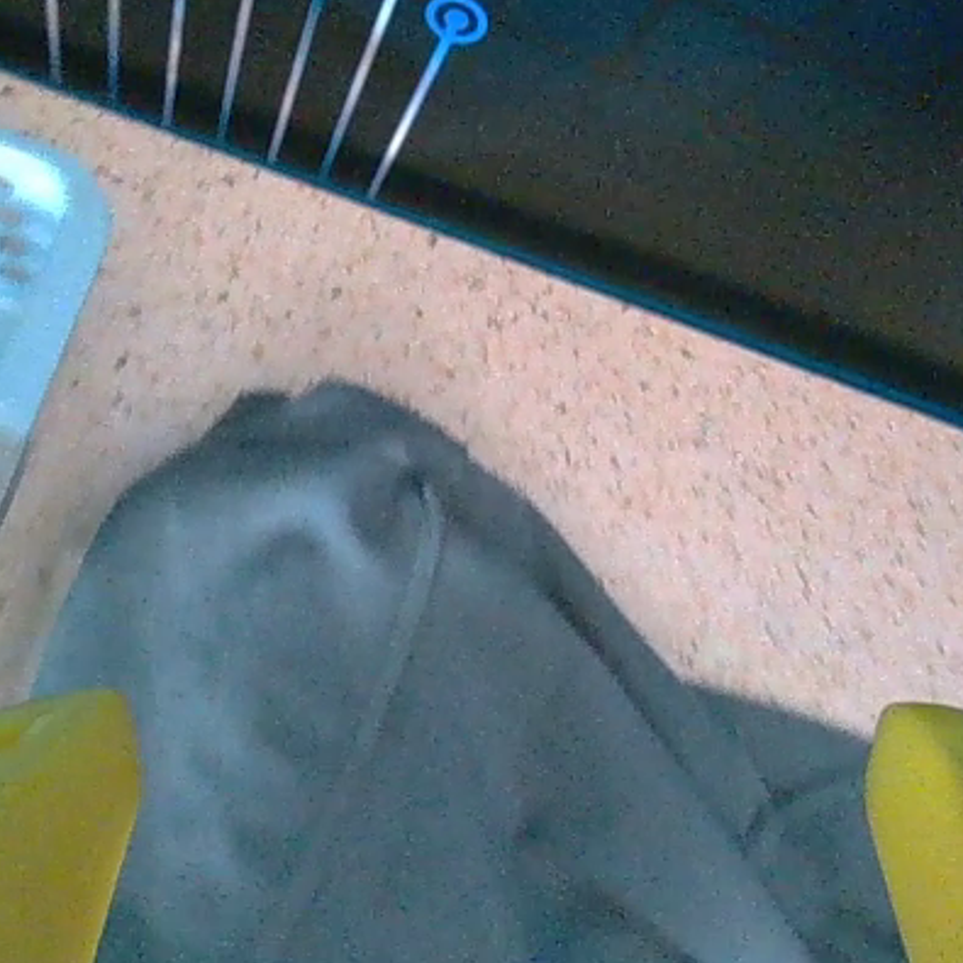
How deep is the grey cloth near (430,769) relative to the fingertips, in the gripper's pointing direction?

The grey cloth near (430,769) lies ahead of the gripper tips, along the gripper axis, by 11.7 cm.

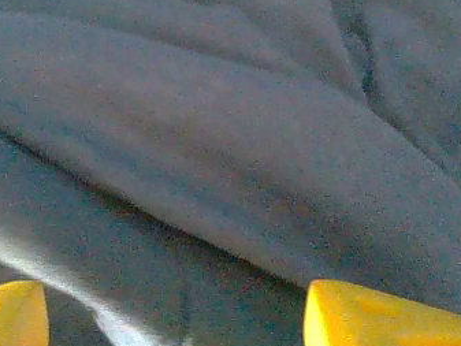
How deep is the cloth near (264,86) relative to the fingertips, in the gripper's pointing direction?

The cloth near (264,86) lies ahead of the gripper tips, along the gripper axis, by 3.5 cm.

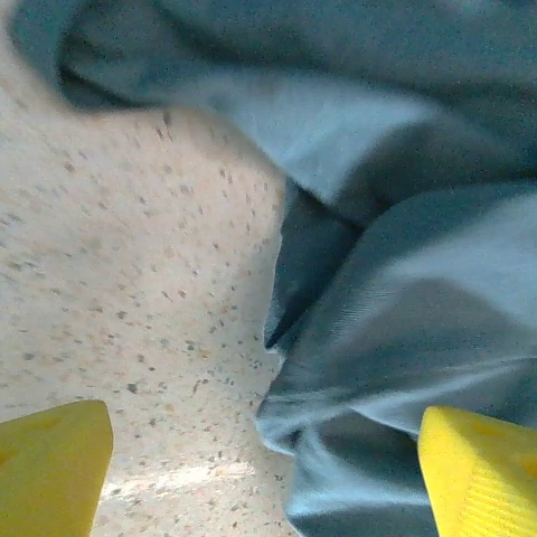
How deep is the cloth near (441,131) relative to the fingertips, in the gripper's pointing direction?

The cloth near (441,131) lies ahead of the gripper tips, along the gripper axis, by 8.6 cm.

